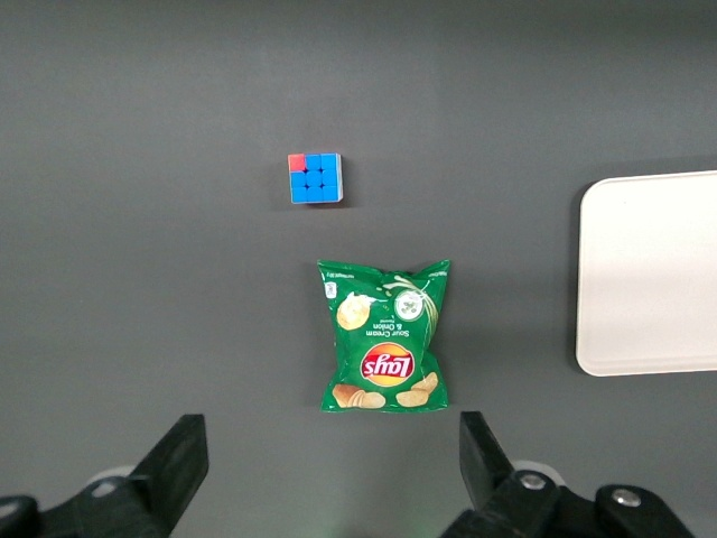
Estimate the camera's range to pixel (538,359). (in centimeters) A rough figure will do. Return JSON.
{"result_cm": 59}
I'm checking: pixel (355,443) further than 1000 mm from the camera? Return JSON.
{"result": false}
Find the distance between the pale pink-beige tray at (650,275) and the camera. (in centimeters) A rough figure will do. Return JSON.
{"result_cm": 56}
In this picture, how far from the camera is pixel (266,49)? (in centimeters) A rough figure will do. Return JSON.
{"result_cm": 51}
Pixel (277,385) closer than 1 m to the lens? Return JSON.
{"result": true}
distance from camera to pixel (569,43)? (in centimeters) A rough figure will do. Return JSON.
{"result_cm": 51}
